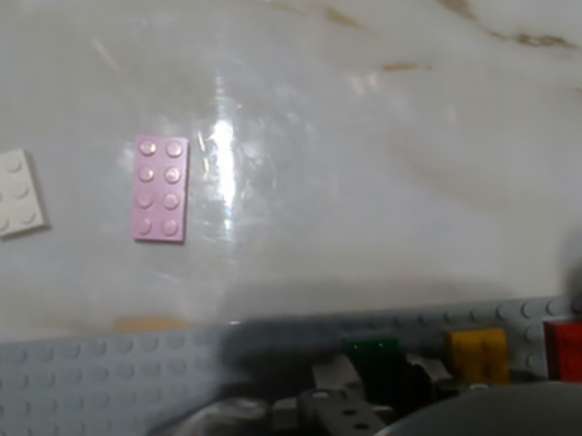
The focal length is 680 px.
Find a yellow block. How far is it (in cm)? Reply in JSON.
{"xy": [475, 346], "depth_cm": 20.8}
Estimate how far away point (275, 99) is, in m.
0.218
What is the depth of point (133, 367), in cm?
21.0
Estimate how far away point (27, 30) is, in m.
0.216
